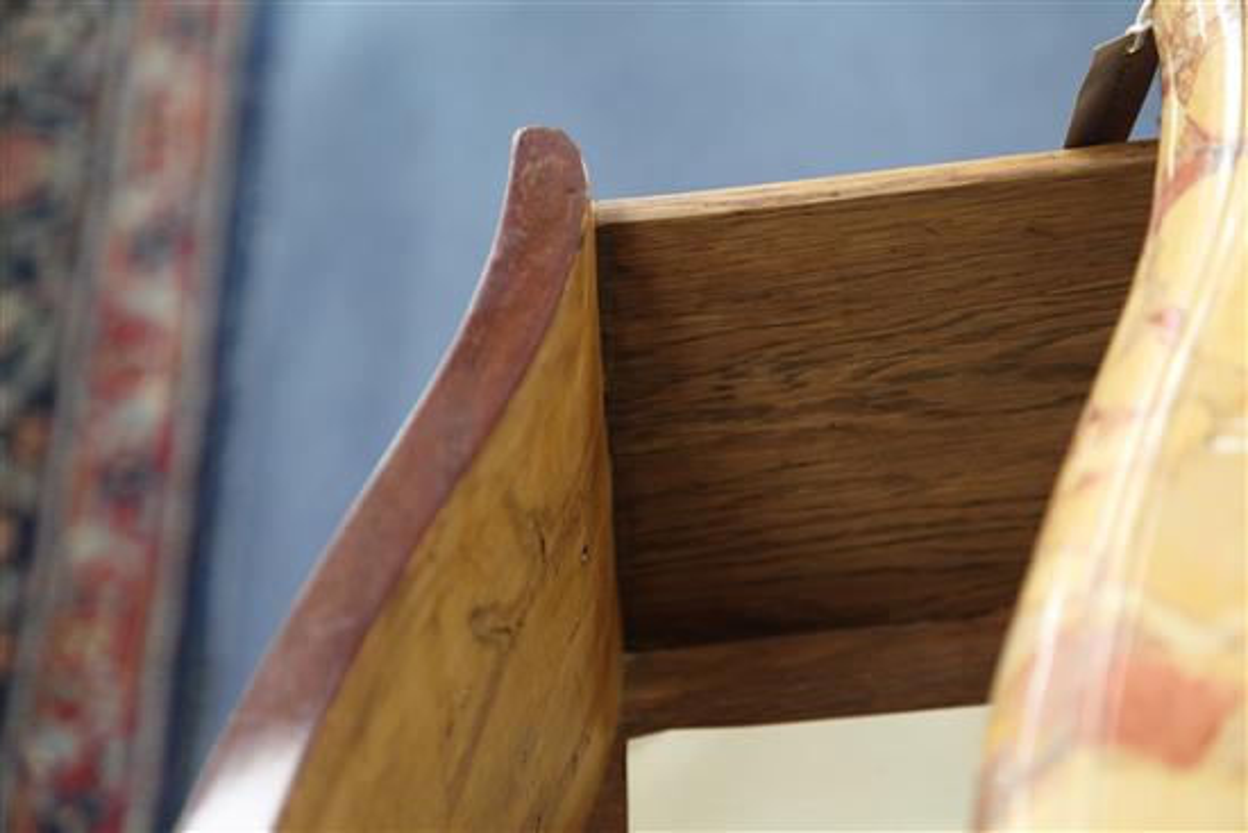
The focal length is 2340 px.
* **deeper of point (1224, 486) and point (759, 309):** point (759, 309)
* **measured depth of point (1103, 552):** 18.3 inches
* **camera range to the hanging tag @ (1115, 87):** 26.5 inches
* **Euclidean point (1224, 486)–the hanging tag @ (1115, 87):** 9.0 inches
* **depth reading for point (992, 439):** 28.6 inches
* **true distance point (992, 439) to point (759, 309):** 3.7 inches
